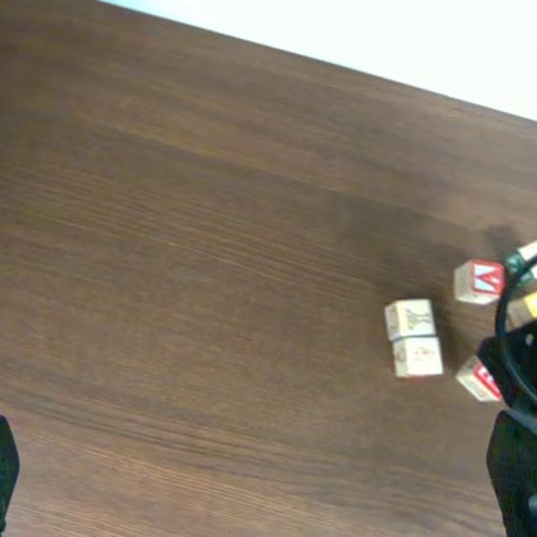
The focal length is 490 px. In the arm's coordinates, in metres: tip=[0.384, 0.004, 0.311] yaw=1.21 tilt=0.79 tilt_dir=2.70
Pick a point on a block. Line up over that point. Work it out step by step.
Block: pixel (479, 275)
Going straight down, the gripper lands at: (220, 435)
Gap right in the image ≈ 0.223 m
Gap up in the image ≈ 0.135 m
Image right, in the arm's axes = (cos(yaw), sin(yaw)) = (cos(1.21), sin(1.21)) = (0.353, 0.936)
Image up, in the arm's axes = (-sin(yaw), cos(yaw)) = (-0.936, 0.353)
Move = gap right × image right + gap up × image up = 0.223 × (0.353, 0.936) + 0.135 × (-0.936, 0.353) = (-0.048, 0.256) m
Target = tip + move = (0.384, 0.004) + (-0.048, 0.256) = (0.336, 0.260) m
Length of the move = √((-0.048)² + 0.256²) = 0.260 m
Lined up already (within 0.02 m)? 0.260 ≥ 0.02, so no
